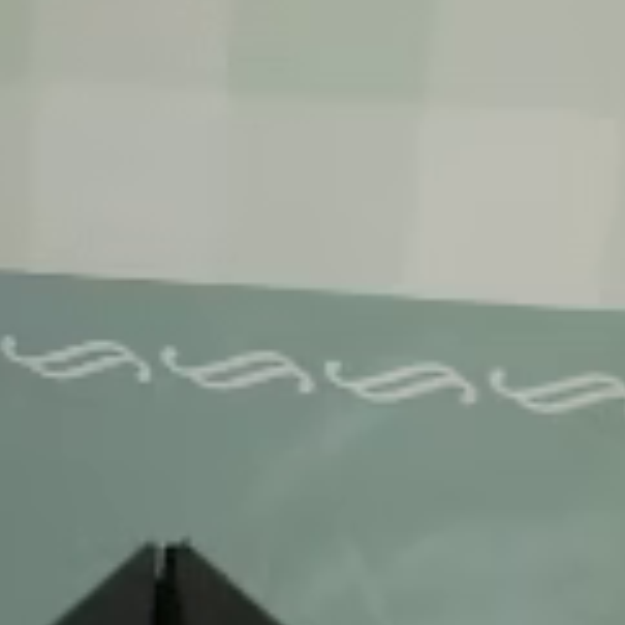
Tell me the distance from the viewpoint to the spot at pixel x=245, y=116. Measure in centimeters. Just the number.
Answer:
26
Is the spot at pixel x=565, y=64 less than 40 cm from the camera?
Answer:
Yes.
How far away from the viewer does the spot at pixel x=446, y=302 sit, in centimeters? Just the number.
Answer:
27
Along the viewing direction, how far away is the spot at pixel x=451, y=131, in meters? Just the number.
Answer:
0.26
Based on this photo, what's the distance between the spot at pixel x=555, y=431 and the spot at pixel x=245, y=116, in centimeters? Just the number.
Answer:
10
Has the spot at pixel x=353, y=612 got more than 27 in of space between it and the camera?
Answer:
No.
